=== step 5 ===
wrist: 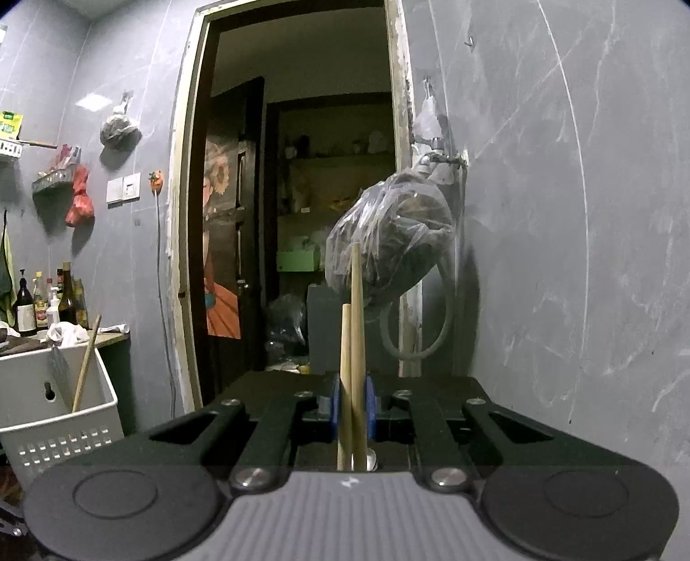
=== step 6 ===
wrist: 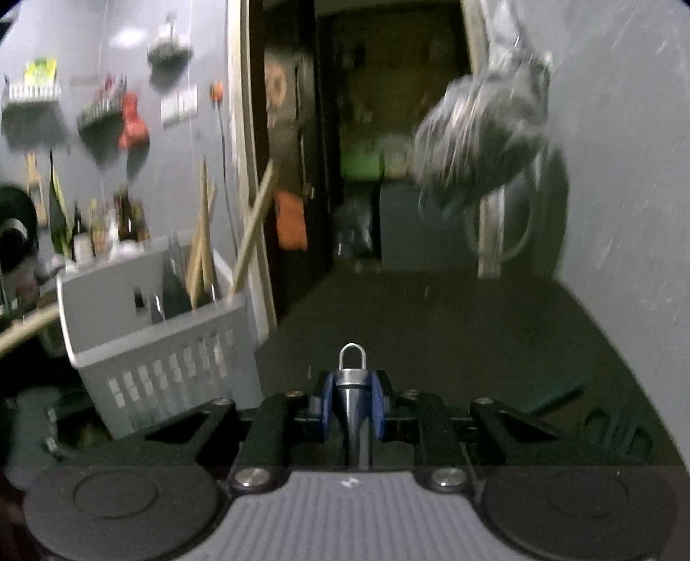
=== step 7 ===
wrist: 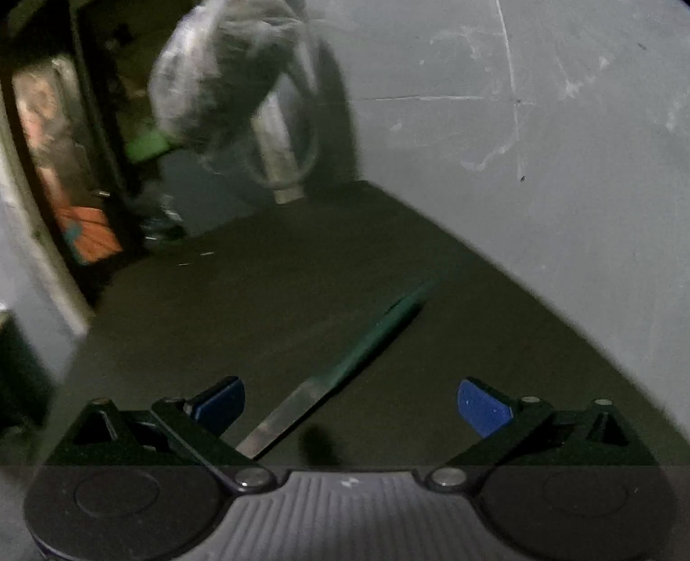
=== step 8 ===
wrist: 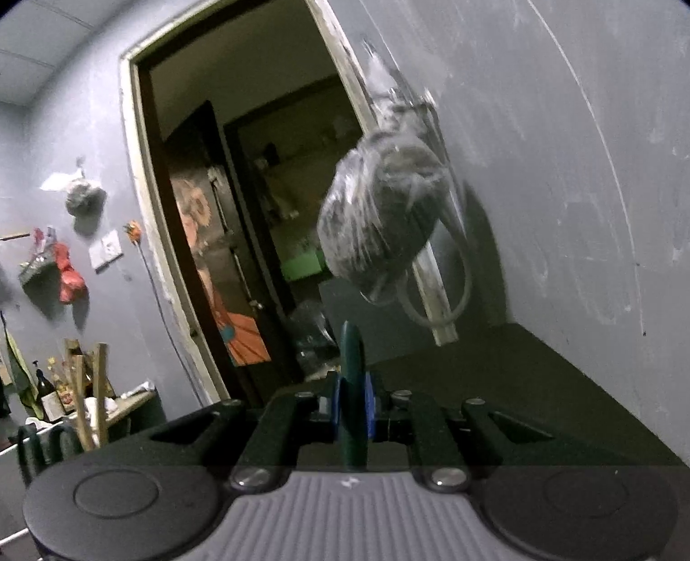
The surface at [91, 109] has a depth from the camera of 0.929 m.
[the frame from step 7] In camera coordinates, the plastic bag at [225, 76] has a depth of 0.397 m.
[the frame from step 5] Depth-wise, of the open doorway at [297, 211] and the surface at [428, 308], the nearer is the surface at [428, 308].
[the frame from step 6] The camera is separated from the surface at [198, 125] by 0.979 m.
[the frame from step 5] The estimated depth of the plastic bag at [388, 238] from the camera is 0.591 m.
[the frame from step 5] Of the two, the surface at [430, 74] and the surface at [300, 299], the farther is the surface at [300, 299].
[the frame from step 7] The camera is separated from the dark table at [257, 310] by 0.302 m.
